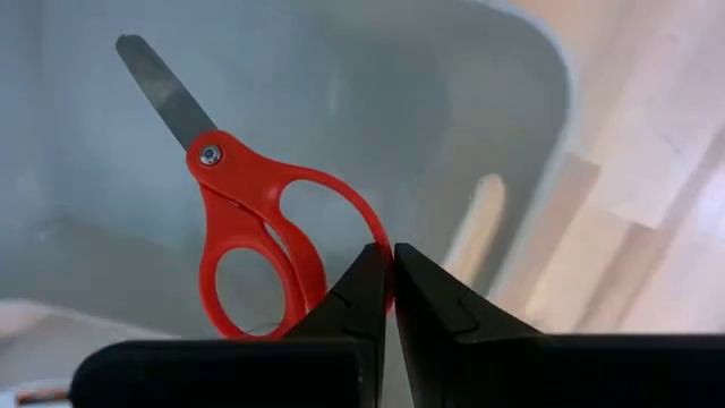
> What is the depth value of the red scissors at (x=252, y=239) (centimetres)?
11.5 centimetres
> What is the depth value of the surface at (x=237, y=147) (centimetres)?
11.8 centimetres
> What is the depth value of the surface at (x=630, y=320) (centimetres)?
20.2 centimetres
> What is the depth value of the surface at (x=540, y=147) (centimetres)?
17.3 centimetres
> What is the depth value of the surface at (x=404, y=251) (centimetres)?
9.8 centimetres
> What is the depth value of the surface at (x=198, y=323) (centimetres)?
17.4 centimetres
